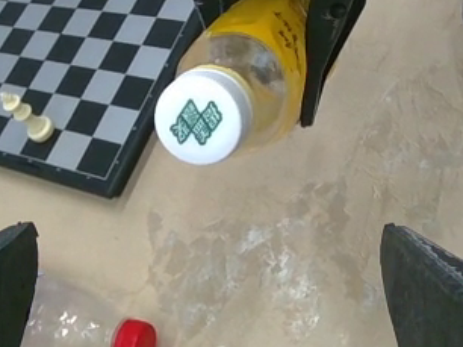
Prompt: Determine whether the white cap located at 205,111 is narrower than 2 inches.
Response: yes

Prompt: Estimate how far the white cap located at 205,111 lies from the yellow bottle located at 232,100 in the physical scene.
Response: 0.4 inches

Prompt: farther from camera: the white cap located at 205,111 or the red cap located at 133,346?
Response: the red cap

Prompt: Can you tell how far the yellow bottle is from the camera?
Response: 7.3 inches

